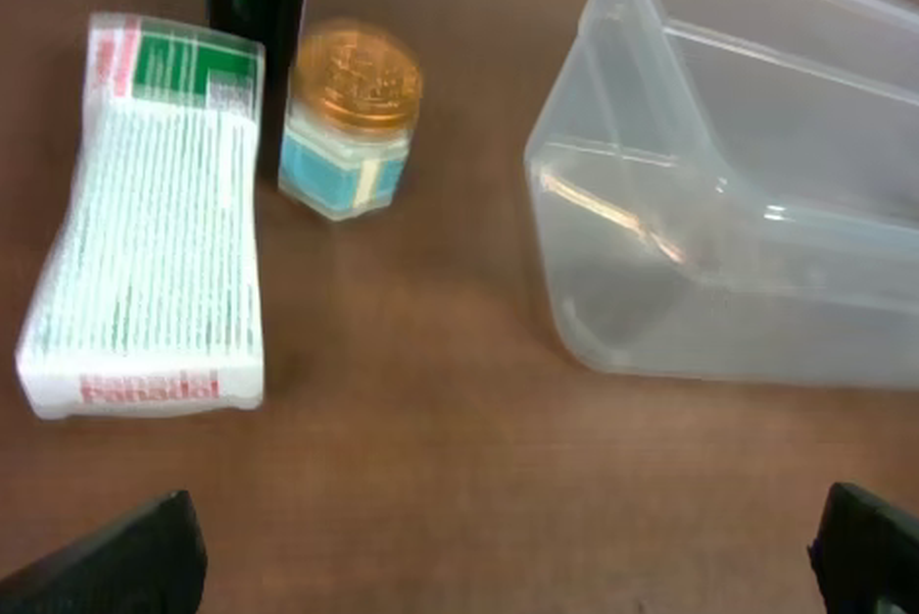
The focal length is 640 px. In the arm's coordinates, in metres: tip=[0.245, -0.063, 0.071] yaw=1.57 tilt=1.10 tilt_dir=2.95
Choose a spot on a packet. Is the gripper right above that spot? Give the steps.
Packet: pixel (151, 216)
Spot straight below the gripper: (387, 609)
Error right in the image ≈ -0.078 m
Error up in the image ≈ 0.081 m
Image right, in the arm's axes = (cos(yaw), sin(yaw)) = (cos(1.57), sin(1.57)) = (0.001, 1.000)
Image up, in the arm's axes = (-sin(yaw), cos(yaw)) = (-1.000, 0.001)
Move = error right · image right + error up · image up = -0.078 · (0.001, 1.000) + 0.081 · (-1.000, 0.001) = (-0.081, -0.078) m
Goal = tip + move = (0.245, -0.063) + (-0.081, -0.078) = (0.164, -0.141) m
Distance to move = √((-0.081)² + (-0.078)²) = 0.112 m
Lined up (within 0.02 m)? 0.112 ≥ 0.02, so no
